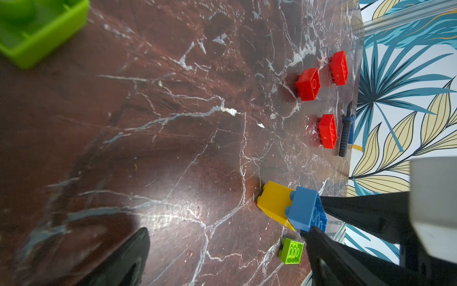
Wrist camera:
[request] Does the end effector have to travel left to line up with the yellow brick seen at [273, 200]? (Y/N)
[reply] N
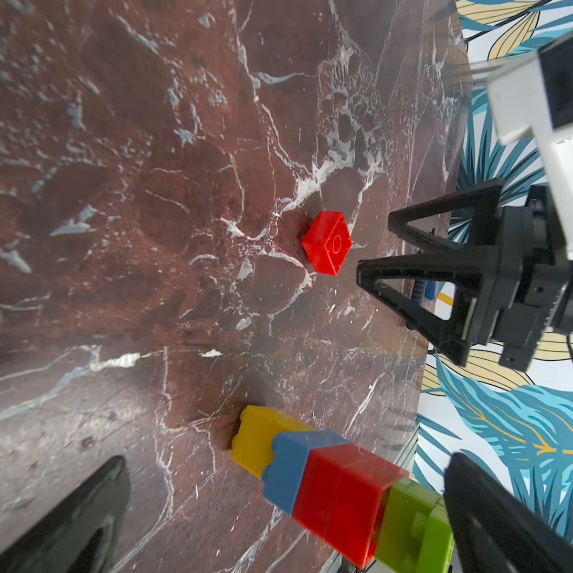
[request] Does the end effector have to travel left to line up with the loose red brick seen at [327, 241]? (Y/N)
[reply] N
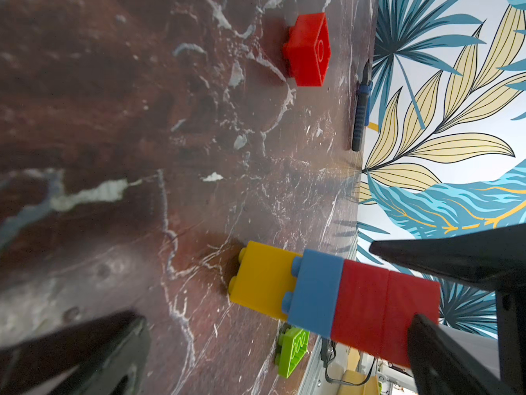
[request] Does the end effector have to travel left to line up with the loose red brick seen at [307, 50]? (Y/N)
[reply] N
